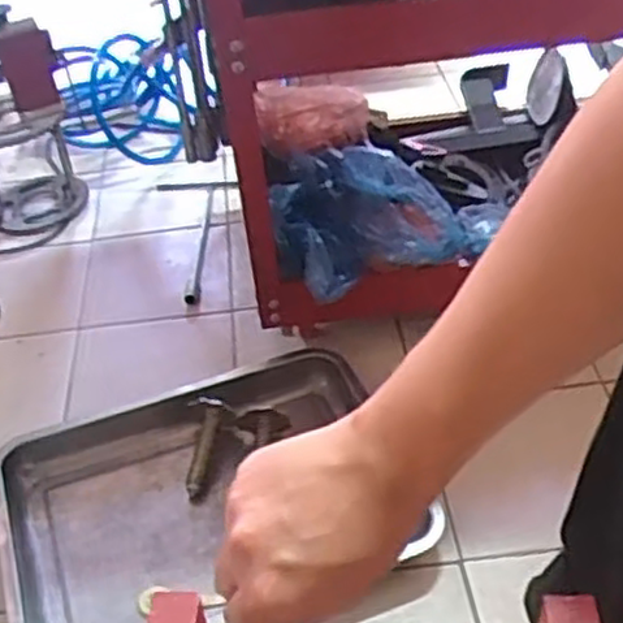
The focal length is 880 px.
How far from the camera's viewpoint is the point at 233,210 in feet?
4.06

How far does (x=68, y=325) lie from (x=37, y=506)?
0.28 meters

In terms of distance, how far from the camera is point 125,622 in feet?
2.53

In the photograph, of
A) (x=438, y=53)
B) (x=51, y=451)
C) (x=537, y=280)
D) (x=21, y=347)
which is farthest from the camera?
(x=21, y=347)

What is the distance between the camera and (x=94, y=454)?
2.914 ft

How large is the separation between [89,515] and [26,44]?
59.5cm

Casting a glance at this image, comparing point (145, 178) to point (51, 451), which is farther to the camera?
point (145, 178)

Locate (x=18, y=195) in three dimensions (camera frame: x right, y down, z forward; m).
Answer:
(-0.417, -0.165, 1.237)

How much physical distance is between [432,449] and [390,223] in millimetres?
584

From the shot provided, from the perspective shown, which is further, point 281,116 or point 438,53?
point 281,116

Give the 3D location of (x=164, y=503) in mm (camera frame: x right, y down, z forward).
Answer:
(-144, 189, 859)

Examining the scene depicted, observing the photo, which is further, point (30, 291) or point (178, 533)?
point (30, 291)

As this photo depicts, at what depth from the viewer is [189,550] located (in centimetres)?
82.4

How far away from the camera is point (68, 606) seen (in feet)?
2.55

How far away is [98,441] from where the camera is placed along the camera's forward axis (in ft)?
2.91

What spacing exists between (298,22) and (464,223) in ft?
1.12

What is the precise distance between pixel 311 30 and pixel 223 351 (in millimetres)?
428

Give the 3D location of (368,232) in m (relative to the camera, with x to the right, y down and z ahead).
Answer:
(0.060, -0.084, 0.930)

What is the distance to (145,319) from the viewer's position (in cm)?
106.7

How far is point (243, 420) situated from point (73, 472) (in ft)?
0.59

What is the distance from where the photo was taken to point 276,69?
0.78 m

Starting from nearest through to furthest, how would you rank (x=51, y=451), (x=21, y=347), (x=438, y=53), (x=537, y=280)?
(x=537, y=280), (x=438, y=53), (x=51, y=451), (x=21, y=347)

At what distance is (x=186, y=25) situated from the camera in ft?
3.51
